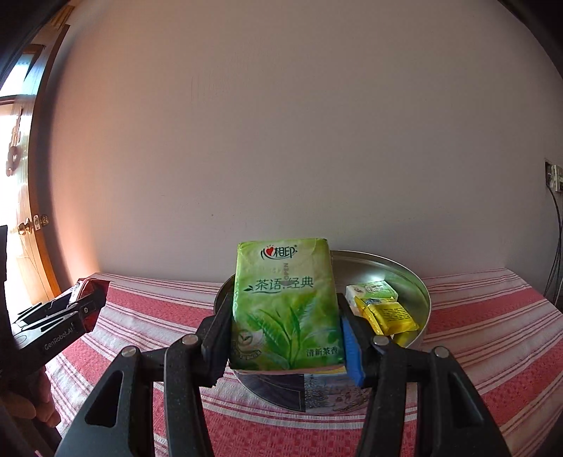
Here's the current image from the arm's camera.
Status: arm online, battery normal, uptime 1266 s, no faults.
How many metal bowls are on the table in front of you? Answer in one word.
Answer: One
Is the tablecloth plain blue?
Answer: No, the tablecloth is red and white with stripes.
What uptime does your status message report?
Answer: 1266 s
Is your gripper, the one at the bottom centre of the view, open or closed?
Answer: It is closed around a green pack.
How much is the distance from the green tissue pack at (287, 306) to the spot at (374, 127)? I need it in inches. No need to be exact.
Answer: 13 inches
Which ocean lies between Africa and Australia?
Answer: The Indian Ocean lies between Africa and Australia.
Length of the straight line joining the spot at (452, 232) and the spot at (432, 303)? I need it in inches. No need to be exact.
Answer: 6 inches
